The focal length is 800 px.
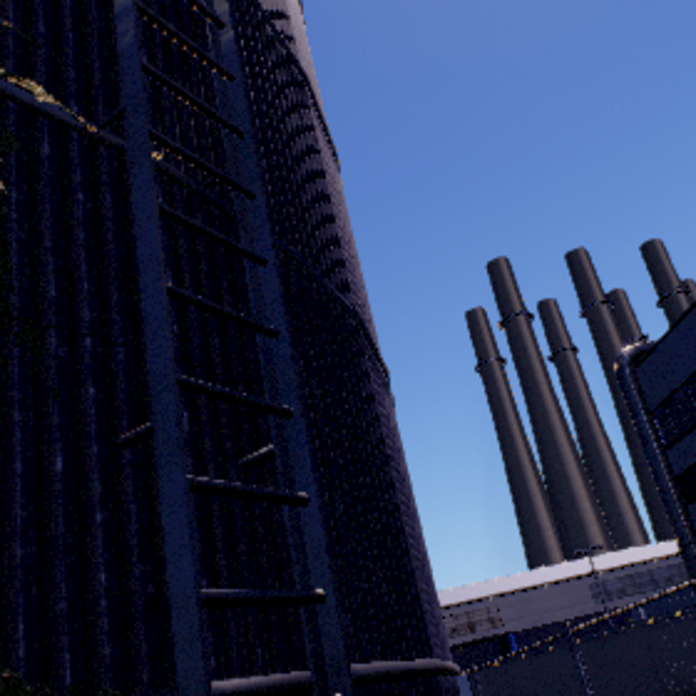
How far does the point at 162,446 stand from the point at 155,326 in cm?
60

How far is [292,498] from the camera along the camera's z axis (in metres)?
4.23

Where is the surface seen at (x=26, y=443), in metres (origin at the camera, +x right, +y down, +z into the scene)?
(-1.37, 0.41, 3.57)

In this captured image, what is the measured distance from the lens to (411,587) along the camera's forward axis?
6.34 m

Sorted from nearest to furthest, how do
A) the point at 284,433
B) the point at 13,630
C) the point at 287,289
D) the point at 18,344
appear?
1. the point at 13,630
2. the point at 18,344
3. the point at 284,433
4. the point at 287,289

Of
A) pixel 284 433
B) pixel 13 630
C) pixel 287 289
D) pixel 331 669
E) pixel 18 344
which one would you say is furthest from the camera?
pixel 287 289

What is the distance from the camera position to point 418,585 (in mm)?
6580

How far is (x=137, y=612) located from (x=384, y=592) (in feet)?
7.97

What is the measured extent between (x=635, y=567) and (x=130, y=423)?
60082 millimetres

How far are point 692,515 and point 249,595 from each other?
36.0m

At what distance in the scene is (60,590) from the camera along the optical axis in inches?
134

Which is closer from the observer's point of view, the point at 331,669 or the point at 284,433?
the point at 331,669

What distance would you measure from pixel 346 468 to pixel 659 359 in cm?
3348

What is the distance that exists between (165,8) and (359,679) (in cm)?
486

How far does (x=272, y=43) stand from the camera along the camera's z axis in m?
7.98

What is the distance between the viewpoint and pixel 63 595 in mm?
3415

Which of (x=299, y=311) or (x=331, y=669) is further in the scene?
(x=299, y=311)

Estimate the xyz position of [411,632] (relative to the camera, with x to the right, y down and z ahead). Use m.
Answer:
(0.49, 2.12, 5.97)

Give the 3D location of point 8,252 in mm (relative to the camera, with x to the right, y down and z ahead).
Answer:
(-1581, -457, 3893)

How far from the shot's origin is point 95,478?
3767 millimetres

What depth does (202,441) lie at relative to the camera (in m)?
4.40

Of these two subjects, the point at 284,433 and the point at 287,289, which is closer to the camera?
the point at 284,433

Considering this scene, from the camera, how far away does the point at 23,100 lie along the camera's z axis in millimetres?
4384
